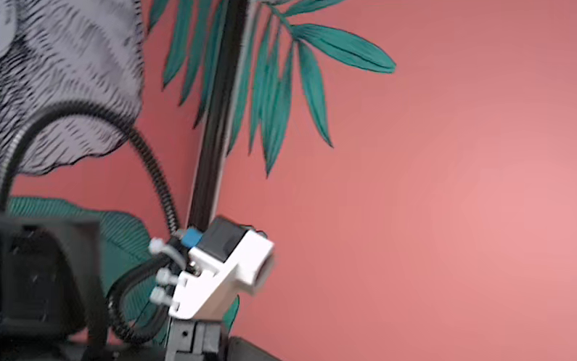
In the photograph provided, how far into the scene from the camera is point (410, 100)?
2.482 feet

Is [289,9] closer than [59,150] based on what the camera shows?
No

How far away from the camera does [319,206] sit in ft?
2.66

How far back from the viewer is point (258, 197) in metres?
0.90

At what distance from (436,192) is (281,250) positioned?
28.0 centimetres

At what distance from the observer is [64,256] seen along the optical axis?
10.06 inches

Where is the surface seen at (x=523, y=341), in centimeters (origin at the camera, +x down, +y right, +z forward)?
(18.9, 29.5, 58.8)

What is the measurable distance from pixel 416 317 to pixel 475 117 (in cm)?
26.7

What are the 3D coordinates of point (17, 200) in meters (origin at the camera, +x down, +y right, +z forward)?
(0.032, -0.386, 0.698)

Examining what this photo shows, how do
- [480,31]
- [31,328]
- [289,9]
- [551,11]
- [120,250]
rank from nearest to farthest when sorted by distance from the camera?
[31,328] < [551,11] < [480,31] < [120,250] < [289,9]

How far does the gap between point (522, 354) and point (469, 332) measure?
0.07m

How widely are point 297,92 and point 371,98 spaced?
0.475ft

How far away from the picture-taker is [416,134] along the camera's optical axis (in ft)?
2.42

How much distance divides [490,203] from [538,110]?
0.395 ft

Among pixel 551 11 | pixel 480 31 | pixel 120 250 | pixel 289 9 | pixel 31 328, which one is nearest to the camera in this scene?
pixel 31 328

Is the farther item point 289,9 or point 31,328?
point 289,9

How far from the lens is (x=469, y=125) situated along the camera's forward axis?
2.279ft

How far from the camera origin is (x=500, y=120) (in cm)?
67.3

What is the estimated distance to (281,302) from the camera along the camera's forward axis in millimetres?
816

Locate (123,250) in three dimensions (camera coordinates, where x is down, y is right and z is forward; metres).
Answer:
(0.119, -0.286, 0.839)

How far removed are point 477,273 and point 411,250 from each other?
0.323 ft

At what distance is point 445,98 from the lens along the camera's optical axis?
72.5cm

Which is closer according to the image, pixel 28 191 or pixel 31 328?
pixel 31 328
